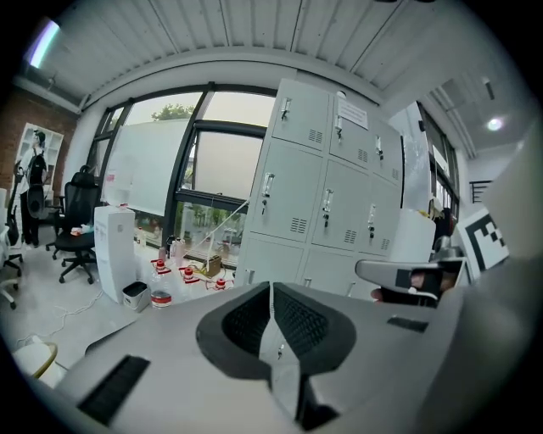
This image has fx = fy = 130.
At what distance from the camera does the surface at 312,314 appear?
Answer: 0.061 meters
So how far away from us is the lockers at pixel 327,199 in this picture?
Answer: 0.580 meters
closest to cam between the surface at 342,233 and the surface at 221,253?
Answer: the surface at 342,233
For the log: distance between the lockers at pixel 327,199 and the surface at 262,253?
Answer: 0.397 meters
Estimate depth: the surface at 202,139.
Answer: 1.293 meters
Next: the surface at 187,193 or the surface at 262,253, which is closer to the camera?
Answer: the surface at 262,253
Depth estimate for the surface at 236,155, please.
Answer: 1.335 meters
